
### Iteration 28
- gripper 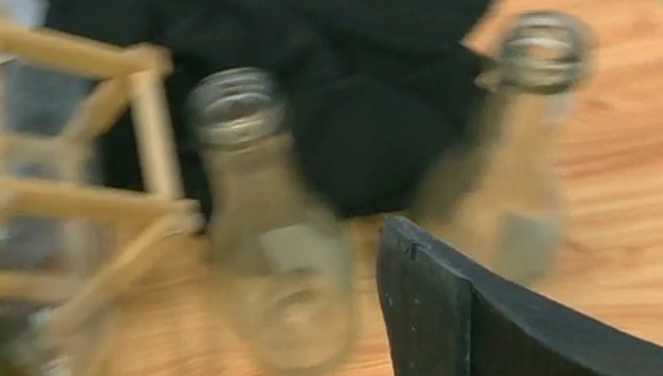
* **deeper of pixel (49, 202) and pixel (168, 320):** Pixel (168, 320)
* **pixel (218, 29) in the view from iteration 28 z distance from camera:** 58 cm
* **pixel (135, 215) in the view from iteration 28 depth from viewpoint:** 37 cm

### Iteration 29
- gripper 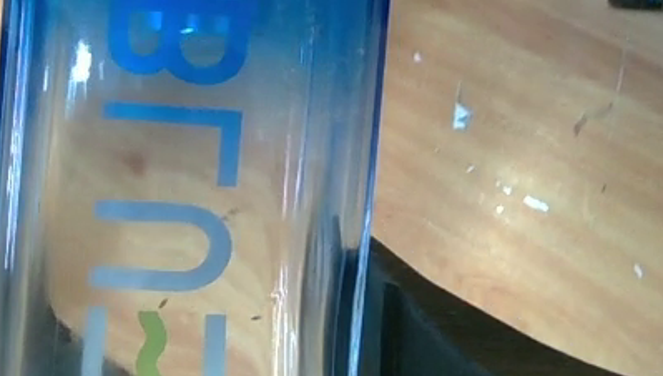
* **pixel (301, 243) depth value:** 10 cm
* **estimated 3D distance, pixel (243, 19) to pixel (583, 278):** 20 cm

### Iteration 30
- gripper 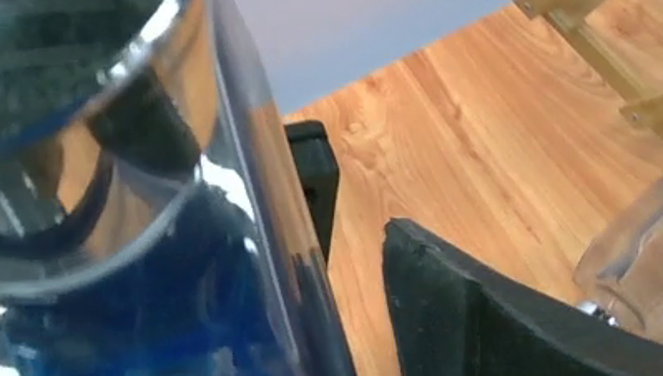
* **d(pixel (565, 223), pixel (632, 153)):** 8 cm
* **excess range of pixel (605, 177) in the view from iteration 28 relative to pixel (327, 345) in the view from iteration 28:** 12 cm

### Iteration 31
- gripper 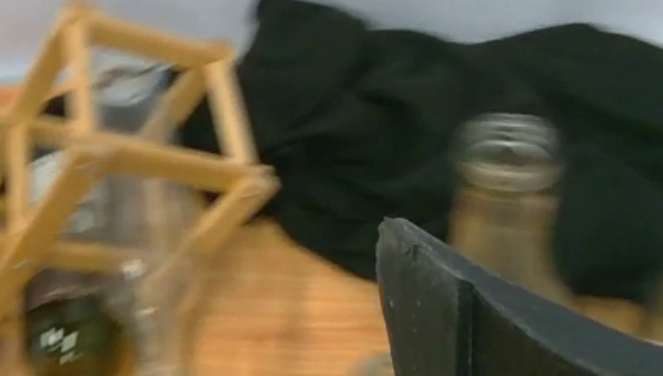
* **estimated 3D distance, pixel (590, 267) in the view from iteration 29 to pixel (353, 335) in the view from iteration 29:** 18 cm
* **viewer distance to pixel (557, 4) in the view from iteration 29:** 26 cm

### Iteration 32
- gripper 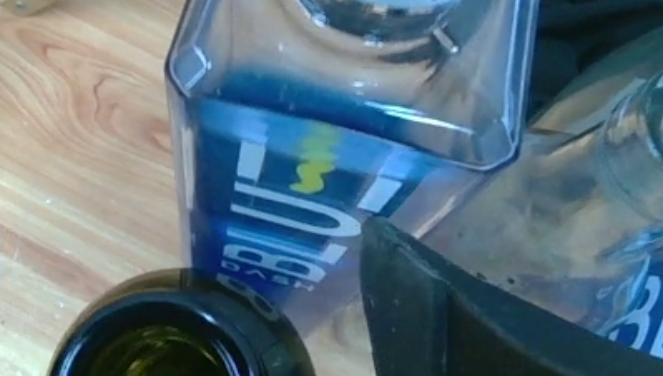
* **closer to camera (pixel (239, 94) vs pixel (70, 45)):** Pixel (239, 94)
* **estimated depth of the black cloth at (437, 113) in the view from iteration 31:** 57 cm
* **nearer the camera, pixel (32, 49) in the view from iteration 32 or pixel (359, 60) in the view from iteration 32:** Pixel (359, 60) in the view from iteration 32
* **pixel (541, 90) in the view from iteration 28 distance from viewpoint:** 27 cm
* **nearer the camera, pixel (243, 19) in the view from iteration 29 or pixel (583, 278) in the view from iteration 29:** Pixel (243, 19) in the view from iteration 29
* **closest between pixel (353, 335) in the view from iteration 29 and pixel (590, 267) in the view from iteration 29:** Pixel (353, 335) in the view from iteration 29
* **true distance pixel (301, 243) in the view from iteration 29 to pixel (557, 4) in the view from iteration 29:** 19 cm
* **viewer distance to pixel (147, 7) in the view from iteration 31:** 67 cm
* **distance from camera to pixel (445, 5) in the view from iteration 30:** 81 cm
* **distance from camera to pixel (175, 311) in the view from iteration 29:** 10 cm
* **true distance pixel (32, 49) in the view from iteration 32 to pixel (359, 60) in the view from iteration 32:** 34 cm
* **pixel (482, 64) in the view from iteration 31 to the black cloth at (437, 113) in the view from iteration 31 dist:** 6 cm
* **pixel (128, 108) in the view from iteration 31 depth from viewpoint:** 51 cm
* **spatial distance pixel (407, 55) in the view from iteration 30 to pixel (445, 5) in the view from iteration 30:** 8 cm
